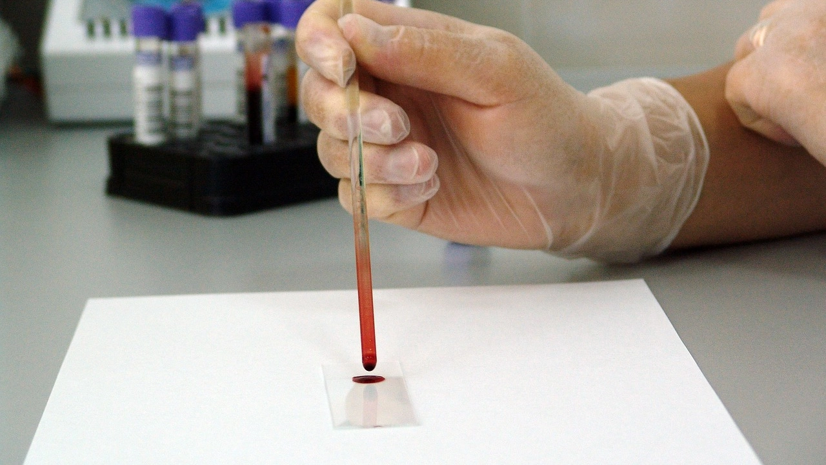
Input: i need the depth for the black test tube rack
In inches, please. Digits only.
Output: 23.0
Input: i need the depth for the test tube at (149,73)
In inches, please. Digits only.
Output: 24.3
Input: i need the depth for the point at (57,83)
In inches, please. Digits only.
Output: 30.2
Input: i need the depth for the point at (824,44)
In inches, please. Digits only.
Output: 18.8
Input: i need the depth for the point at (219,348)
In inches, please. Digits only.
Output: 16.8
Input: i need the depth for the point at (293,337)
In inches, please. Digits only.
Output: 17.2
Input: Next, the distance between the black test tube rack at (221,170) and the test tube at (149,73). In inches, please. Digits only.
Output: 2.9
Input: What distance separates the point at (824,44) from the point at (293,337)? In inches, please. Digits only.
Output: 9.1
